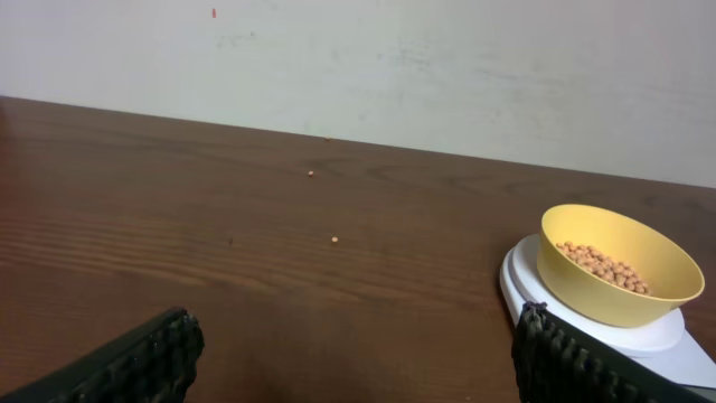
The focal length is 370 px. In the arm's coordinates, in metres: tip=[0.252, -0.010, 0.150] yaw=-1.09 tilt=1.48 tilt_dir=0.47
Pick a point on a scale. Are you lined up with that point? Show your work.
Scale: pixel (524, 278)
Spot straight below the gripper: below the picture
Gap right in the picture ≈ 0.164 m
Gap up in the picture ≈ 0.176 m
Picture right, in the arm's axes = (cos(yaw), sin(yaw)) = (cos(-1.09), sin(-1.09)) = (0.462, -0.887)
Picture up, in the arm's axes = (-sin(yaw), cos(yaw)) = (0.887, 0.462)
Move = gap right × picture right + gap up × picture up = 0.164 × (0.462, -0.887) + 0.176 × (0.887, 0.462) = (0.232, -0.064) m
Target = tip + move = (0.252, -0.010) + (0.232, -0.064) = (0.484, -0.074) m
Length of the move = √(0.232² + (-0.064)²) = 0.241 m
Lined up (within 0.02 m)? 0.241 ≥ 0.02, so no
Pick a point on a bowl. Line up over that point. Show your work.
Bowl: pixel (605, 288)
Spot straight below the gripper: below the picture
Gap right in the picture ≈ 0.188 m
Gap up in the picture ≈ 0.124 m
Picture right, in the arm's axes = (cos(yaw), sin(yaw)) = (cos(-1.09), sin(-1.09)) = (0.462, -0.887)
Picture up, in the arm's axes = (-sin(yaw), cos(yaw)) = (0.887, 0.462)
Move = gap right × picture right + gap up × picture up = 0.188 × (0.462, -0.887) + 0.124 × (0.887, 0.462) = (0.197, -0.109) m
Target = tip + move = (0.252, -0.010) + (0.197, -0.109) = (0.449, -0.119) m
Length of the move = √(0.197² + (-0.109)²) = 0.225 m
Lined up already (within 0.02 m)? 0.225 ≥ 0.02, so no
